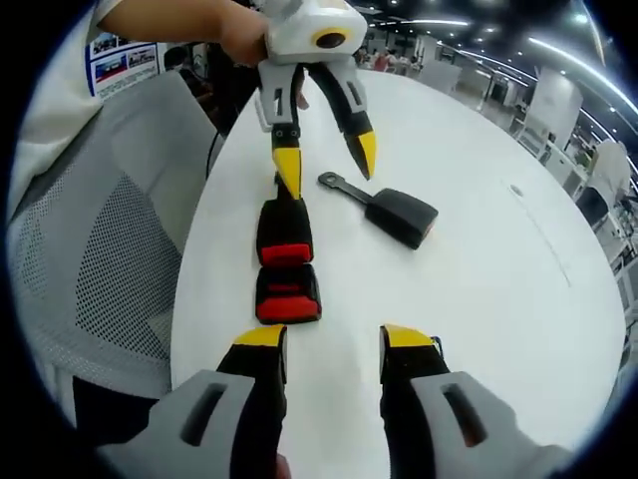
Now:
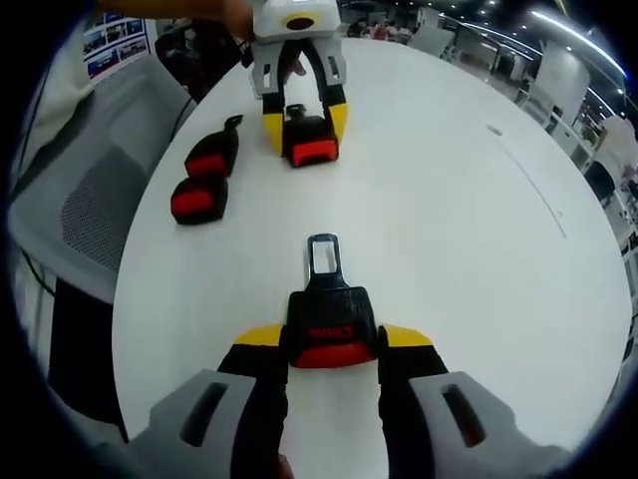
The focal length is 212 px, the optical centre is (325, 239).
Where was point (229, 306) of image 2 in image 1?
[349, 406]
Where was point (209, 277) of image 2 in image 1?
[320, 381]
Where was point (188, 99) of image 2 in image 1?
[215, 134]
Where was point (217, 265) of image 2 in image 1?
[326, 368]
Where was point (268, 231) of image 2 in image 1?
[373, 328]
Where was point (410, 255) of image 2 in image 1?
[478, 336]
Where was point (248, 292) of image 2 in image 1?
[366, 391]
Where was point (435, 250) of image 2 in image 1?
[492, 328]
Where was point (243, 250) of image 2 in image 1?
[352, 351]
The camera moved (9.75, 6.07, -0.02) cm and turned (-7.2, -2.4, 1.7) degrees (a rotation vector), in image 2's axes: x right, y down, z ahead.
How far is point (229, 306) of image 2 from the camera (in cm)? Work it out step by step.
Same point in image 1: (349, 406)
Lens distortion: too large to triangulate
Estimated depth ≈ 13.8 cm
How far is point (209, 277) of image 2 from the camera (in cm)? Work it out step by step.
Same point in image 1: (320, 381)
Lens distortion: too large to triangulate
Estimated depth ≈ 15.0 cm
